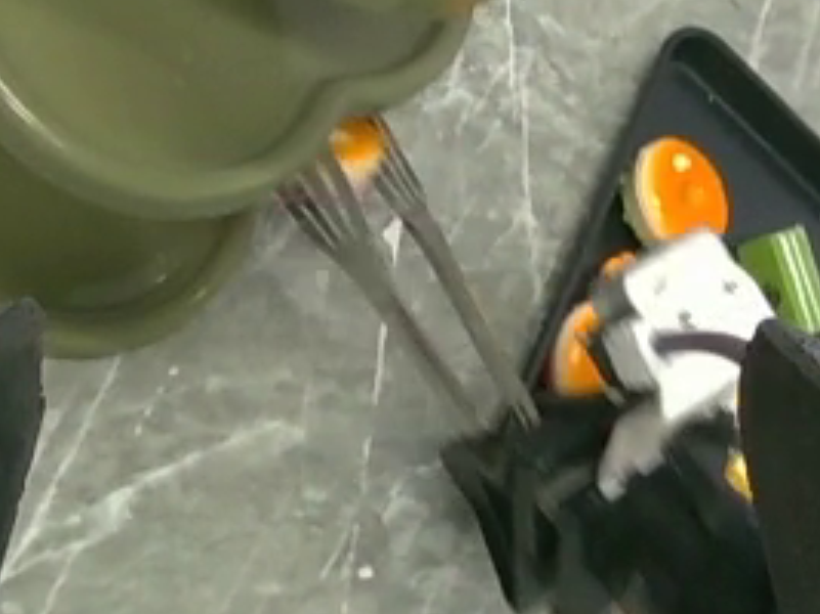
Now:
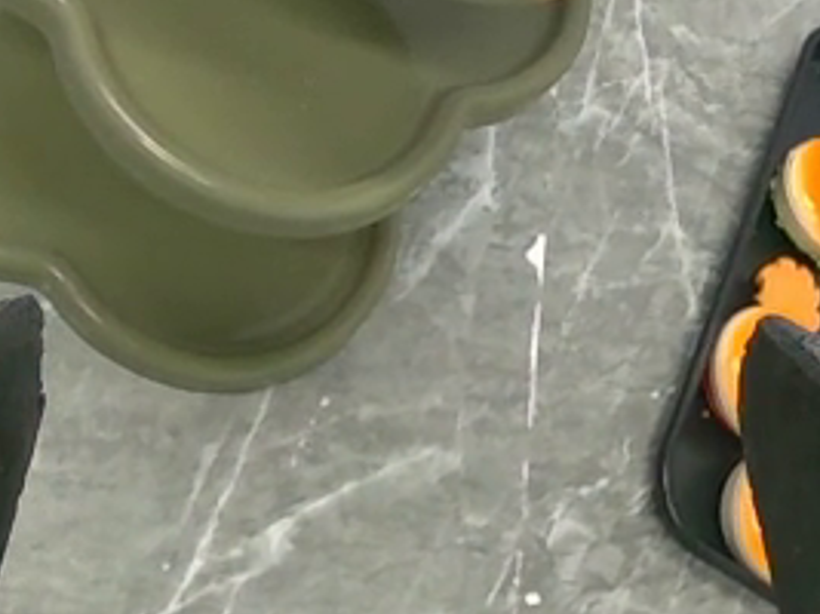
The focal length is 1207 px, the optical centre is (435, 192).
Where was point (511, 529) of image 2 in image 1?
[349, 504]
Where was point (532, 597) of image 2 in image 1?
[365, 571]
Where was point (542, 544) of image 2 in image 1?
[378, 520]
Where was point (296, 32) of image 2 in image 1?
[182, 7]
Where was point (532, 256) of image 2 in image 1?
[389, 235]
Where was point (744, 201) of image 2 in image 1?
[595, 193]
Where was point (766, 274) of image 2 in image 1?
[609, 267]
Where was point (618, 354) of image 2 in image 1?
[464, 337]
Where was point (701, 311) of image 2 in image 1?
[546, 299]
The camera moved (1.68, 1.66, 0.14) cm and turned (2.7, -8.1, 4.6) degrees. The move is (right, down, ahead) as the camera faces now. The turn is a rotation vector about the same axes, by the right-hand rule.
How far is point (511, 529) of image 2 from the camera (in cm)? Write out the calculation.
Same point in image 1: (349, 504)
Lens distortion: small
Corrected for the turn = (349, 504) rotated by (-2.7, 8.1, -4.6) degrees = (548, 565)
Disparity in x = 548 − 511 = 37 px
Pixels from centre = 548 − 435 = 113 px
Depth = (focal length × move right − pixels from centre × move ahead) ÷ disparity = (1207 × 1.68 − 113 × 0.14) ÷ 37 = (2027.76 − 15.82) ÷ 37 = 2011.94 ÷ 37 = 54.4 cm
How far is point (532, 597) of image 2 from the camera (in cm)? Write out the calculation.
Same point in image 1: (365, 571)
Lens distortion: small
Corrected for the turn = (365, 571) rotated by (-2.7, 8.1, -4.6) degrees = (570, 634)
Disparity in x = 570 − 532 = 38 px
Pixels from centre = 570 − 435 = 135 px
Depth = (focal length × move right − pixels from centre × move ahead) ÷ disparity = (1207 × 1.68 − 135 × 0.14) ÷ 38 = (2027.76 − 18.9) ÷ 38 = 2008.86 ÷ 38 = 52.9 cm
